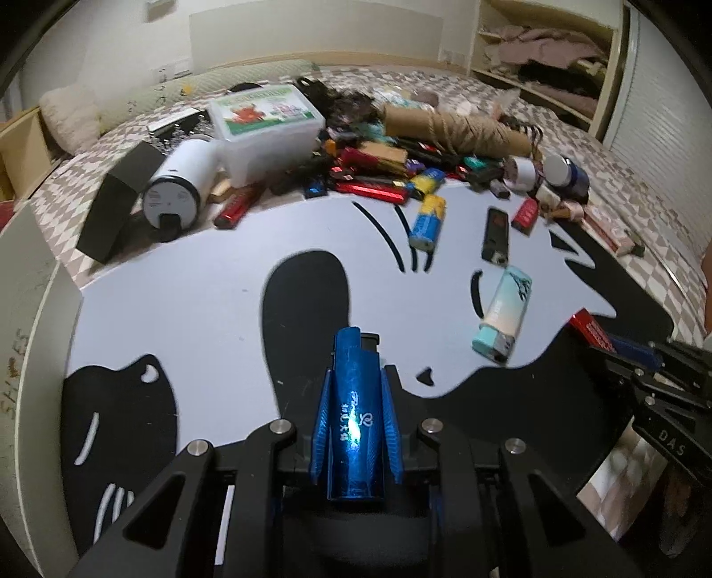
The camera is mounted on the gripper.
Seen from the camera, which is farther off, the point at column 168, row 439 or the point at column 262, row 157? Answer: point at column 262, row 157
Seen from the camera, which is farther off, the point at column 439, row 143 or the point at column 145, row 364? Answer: point at column 439, row 143
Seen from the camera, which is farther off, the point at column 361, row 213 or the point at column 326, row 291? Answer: point at column 361, row 213
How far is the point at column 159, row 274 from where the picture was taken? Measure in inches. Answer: 7.2
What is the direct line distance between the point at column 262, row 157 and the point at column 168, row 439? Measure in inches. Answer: 9.4
